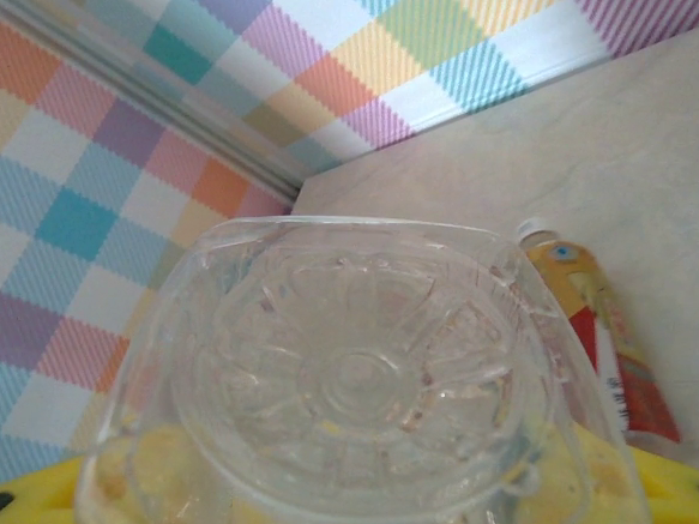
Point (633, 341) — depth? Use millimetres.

294 millimetres

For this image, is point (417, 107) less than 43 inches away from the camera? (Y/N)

Y

